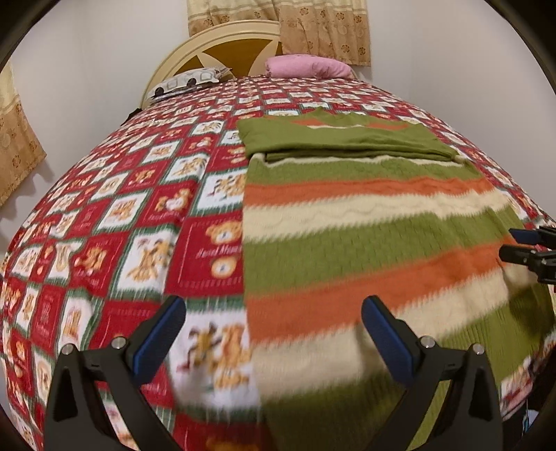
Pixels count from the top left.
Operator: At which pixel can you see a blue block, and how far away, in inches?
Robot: Not visible.
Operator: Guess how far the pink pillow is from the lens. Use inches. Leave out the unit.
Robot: 38.2
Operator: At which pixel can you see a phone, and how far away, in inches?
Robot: Not in this picture.
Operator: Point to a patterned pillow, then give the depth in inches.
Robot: (x=188, y=82), 43.1 inches
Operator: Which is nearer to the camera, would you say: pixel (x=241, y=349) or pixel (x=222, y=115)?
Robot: pixel (x=241, y=349)
